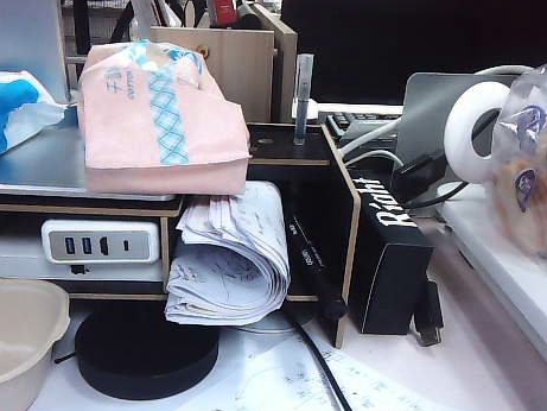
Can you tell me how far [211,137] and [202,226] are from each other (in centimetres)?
5.7

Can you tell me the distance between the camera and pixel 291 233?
440 mm

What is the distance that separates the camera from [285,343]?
405 millimetres

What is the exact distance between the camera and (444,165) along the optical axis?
22.21 inches

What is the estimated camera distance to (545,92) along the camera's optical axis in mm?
424

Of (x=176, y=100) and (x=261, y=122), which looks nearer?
(x=176, y=100)

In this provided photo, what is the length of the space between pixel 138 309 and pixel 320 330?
143mm

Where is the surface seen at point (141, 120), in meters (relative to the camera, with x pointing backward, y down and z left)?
(-0.338, -0.053, 0.082)

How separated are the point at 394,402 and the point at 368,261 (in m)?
0.104

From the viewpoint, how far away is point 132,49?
16.47 inches

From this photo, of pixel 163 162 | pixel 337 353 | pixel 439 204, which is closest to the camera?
pixel 163 162

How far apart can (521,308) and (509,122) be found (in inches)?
5.83

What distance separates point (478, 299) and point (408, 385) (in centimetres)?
15.3

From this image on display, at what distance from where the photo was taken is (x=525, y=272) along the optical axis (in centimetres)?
41.9

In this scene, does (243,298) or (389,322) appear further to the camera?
(389,322)

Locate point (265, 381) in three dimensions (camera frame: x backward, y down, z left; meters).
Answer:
(-0.364, 0.121, 0.006)

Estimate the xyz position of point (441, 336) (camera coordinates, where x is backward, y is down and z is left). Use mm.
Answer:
(-434, 105, -135)

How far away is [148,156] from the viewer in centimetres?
33.0

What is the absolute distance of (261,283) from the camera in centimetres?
35.6

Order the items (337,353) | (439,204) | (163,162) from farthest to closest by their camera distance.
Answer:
(439,204), (337,353), (163,162)

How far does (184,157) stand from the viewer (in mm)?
335

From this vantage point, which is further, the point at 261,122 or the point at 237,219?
the point at 261,122

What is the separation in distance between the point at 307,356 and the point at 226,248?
101mm
